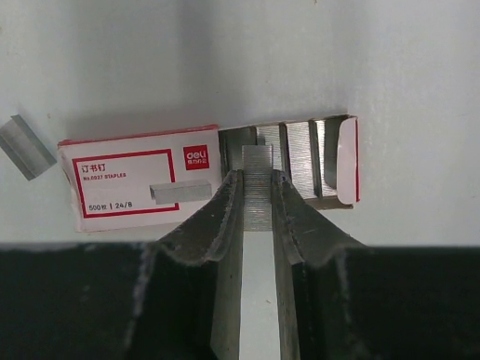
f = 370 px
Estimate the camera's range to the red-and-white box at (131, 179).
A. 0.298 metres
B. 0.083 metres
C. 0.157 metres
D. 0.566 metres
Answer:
C
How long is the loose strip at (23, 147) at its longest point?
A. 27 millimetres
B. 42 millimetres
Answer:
A
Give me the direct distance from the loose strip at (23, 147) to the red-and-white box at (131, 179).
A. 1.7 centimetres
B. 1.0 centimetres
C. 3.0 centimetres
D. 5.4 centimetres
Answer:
D
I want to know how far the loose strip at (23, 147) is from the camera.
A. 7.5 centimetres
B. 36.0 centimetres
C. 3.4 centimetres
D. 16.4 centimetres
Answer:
D
